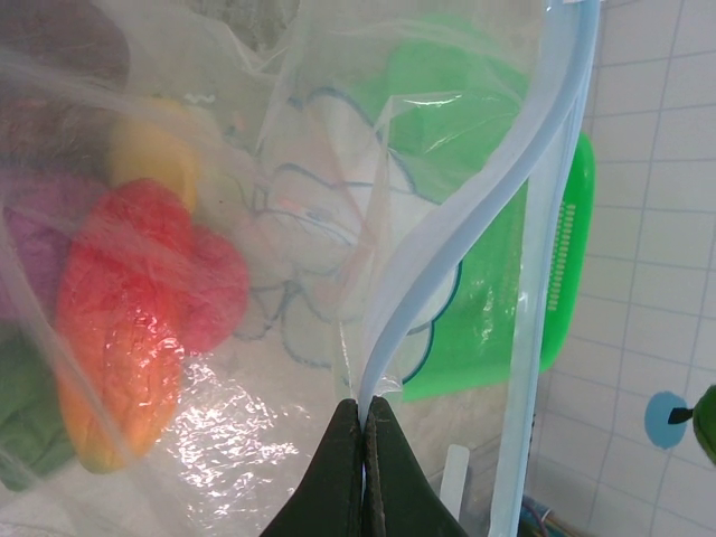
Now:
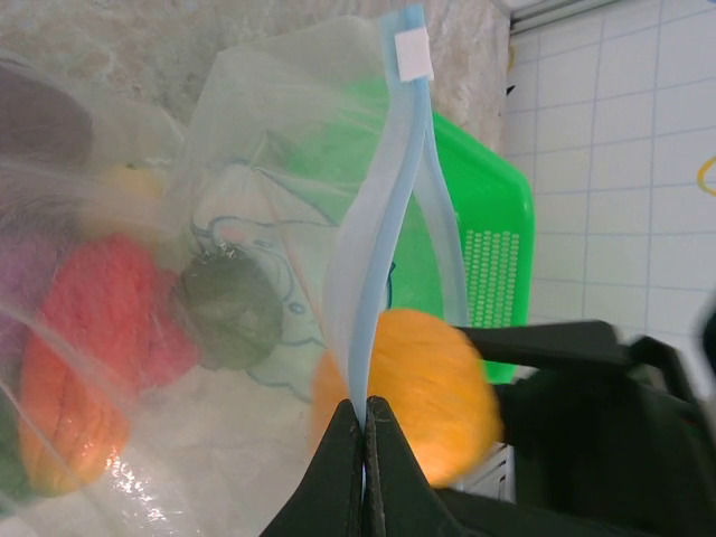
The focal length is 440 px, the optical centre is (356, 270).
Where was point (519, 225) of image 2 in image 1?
[577, 194]
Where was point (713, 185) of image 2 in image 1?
out of view
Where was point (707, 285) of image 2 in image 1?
out of view
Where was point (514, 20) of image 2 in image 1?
out of view
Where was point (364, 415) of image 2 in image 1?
on the gripper
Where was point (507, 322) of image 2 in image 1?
[554, 300]
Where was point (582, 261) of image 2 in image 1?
[636, 238]
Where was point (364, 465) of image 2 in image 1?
on the gripper
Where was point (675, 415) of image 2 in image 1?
moved
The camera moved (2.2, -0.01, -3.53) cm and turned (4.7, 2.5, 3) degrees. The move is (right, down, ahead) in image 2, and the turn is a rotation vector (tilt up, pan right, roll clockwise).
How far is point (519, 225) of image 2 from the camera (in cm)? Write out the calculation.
In image 1: (577, 194)
Lens distortion: small
With the camera's turn undone = (577, 194) rotated by (-4.7, -2.5, -3) degrees = (548, 221)
Disparity in x = 548 − 519 = 29 px
Pixels from centre = 548 − 356 = 192 px
Depth = (focal length × move right − pixels from centre × move ahead) ÷ disparity = (440 × 2.2 − 192 × (-3.53)) ÷ 29 = (968 − (-677.76)) ÷ 29 = 1645.76 ÷ 29 = 56.8 cm
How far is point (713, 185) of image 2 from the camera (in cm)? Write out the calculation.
In image 1: out of view, so can't triangulate
Depth ≈ 59.4 cm
